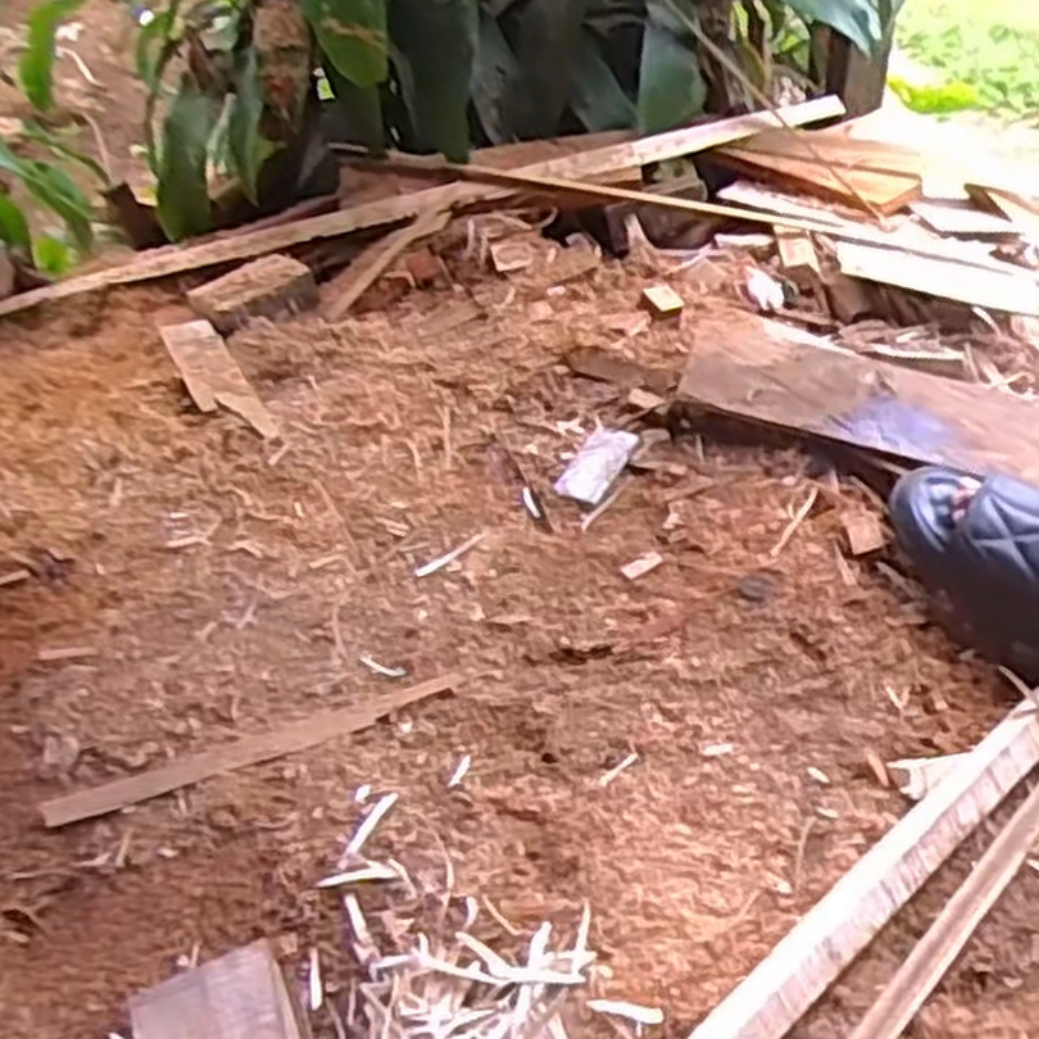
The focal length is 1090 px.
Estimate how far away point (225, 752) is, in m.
0.85
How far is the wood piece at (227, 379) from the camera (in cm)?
114.8
